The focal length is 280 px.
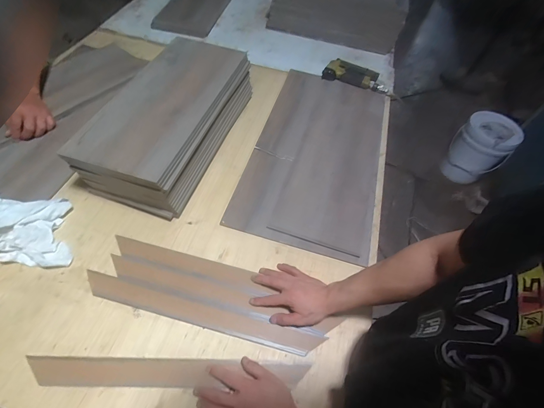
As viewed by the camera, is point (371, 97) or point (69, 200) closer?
point (69, 200)

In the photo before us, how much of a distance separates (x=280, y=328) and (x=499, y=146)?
199.9cm

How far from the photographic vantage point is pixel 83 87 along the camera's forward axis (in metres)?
0.97

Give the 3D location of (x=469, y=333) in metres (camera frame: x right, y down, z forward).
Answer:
(0.189, 0.124, 0.270)

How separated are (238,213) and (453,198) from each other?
1.79m

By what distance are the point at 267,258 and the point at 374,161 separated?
18.74 inches

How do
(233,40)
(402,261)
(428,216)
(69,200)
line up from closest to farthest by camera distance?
(402,261) < (69,200) < (233,40) < (428,216)

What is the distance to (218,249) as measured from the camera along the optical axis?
2.197ft

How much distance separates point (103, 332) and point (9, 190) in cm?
60.6

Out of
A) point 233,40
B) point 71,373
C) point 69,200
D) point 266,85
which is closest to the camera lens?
point 71,373

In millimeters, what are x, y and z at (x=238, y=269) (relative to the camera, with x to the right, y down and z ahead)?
(-76, 148, 639)

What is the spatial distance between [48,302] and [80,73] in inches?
30.35

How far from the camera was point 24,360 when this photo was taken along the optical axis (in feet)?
1.69

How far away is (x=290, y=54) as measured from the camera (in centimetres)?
125.9

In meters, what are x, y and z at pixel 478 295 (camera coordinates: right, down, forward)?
(0.209, 0.093, 0.285)

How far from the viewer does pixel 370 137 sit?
0.95m

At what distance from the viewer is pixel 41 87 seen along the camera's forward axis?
2.859ft

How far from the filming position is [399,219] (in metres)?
1.81

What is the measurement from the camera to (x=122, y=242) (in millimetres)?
654

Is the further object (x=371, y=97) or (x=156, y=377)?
(x=371, y=97)

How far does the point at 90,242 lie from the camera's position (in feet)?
2.14

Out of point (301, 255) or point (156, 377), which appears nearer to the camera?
point (156, 377)

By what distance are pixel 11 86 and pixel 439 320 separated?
113.4cm
